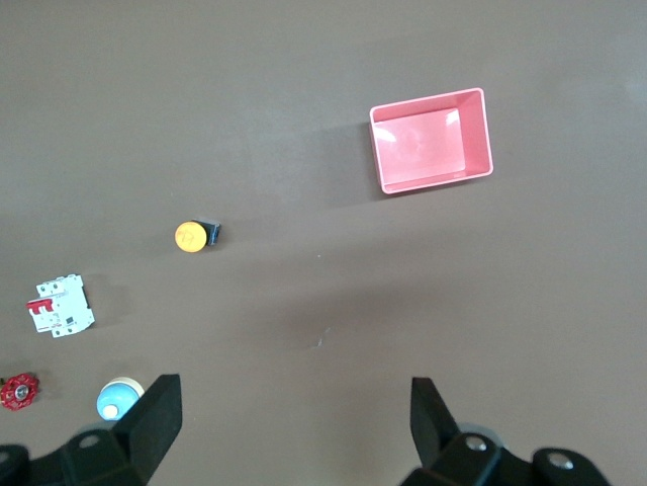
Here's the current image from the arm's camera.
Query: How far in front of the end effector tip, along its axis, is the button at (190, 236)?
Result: Roughly 336 mm.
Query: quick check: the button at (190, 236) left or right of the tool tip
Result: Left.
